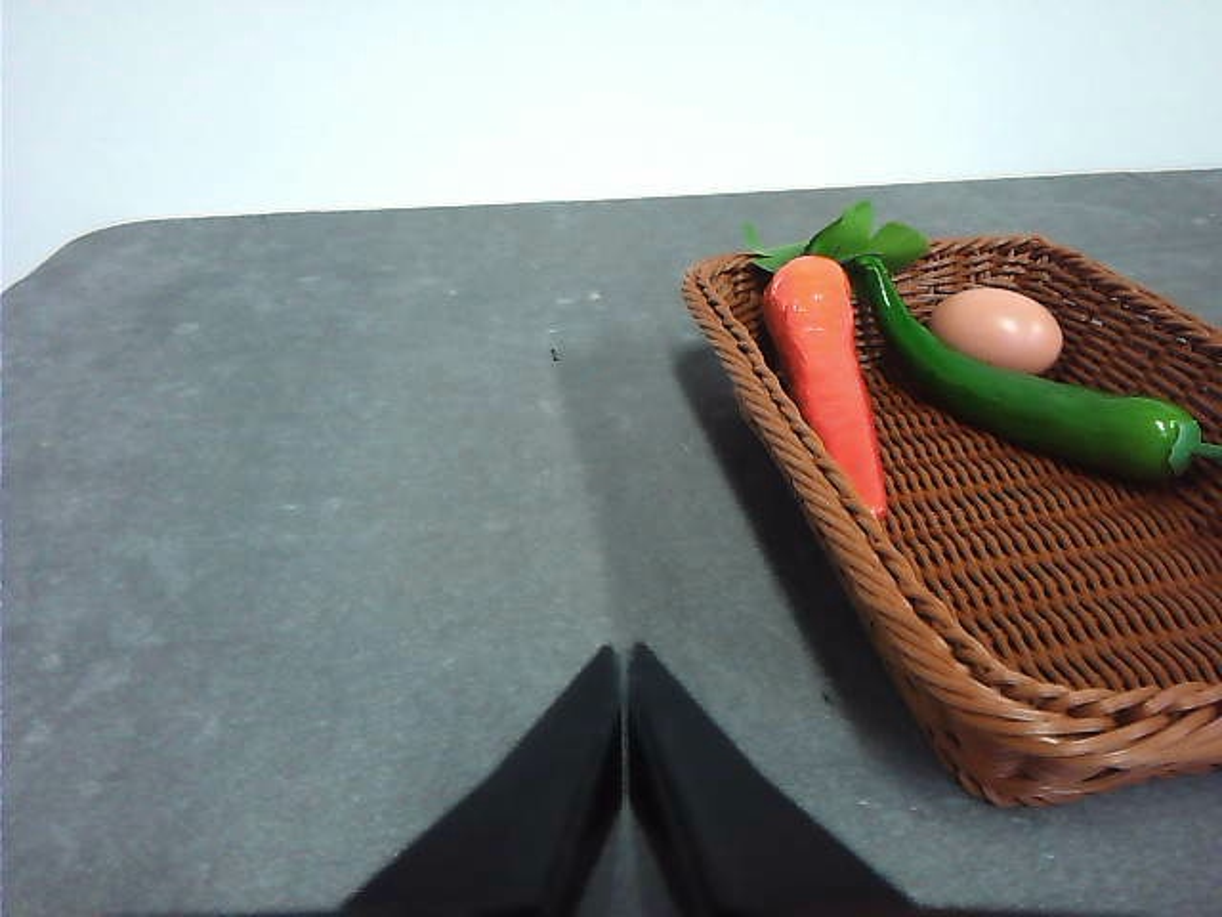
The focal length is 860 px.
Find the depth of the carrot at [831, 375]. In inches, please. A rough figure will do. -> 14 inches.
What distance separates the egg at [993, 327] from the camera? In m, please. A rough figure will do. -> The egg at [993, 327] sits about 0.40 metres away.
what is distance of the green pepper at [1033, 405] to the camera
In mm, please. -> Somewhere near 356 millimetres.
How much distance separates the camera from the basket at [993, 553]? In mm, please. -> About 314 millimetres.
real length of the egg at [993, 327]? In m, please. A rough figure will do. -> Around 0.06 metres, longest side.
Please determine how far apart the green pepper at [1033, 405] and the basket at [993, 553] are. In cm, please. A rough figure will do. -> I get 8 centimetres.
